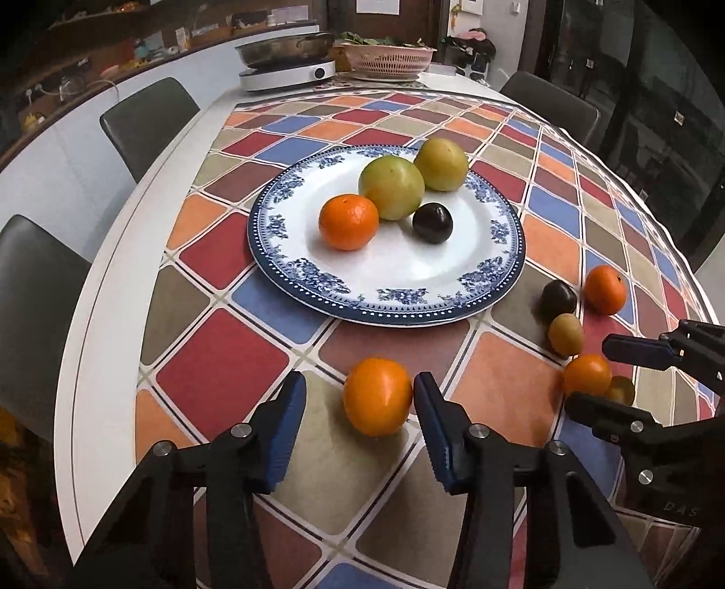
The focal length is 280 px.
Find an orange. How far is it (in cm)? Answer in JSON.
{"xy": [377, 397], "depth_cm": 11.3}
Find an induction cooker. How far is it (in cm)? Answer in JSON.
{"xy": [287, 75], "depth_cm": 44.3}
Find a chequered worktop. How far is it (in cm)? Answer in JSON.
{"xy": [217, 362], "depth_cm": 14.8}
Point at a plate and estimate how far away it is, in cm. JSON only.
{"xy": [385, 308], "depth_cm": 15.2}
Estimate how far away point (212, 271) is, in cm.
18.6
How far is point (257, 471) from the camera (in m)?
0.06
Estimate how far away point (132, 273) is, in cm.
18.8
